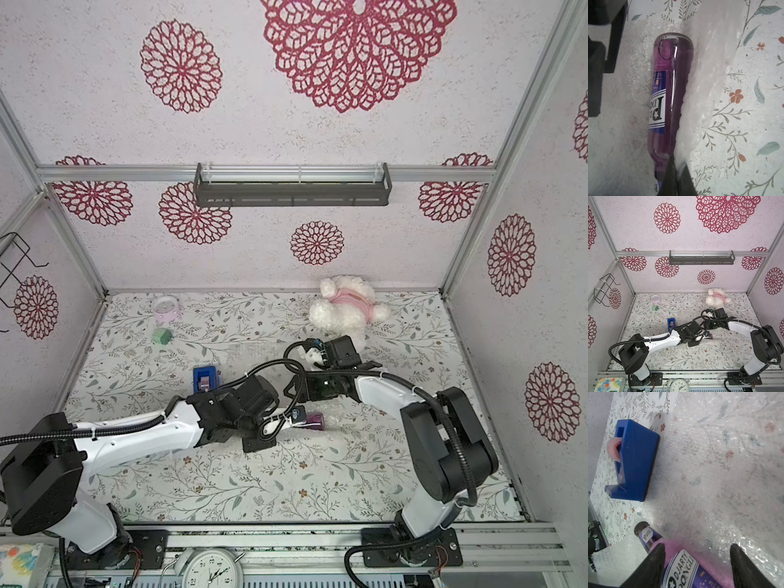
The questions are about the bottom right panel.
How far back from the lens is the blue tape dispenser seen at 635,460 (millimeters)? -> around 232 mm
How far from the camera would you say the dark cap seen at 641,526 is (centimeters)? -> around 20.8 cm
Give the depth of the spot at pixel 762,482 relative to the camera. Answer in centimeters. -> around 12.2 cm
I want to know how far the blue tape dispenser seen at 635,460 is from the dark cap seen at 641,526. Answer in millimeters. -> around 121 mm
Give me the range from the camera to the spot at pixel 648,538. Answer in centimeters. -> around 18.2 cm
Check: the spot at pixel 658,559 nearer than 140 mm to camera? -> yep
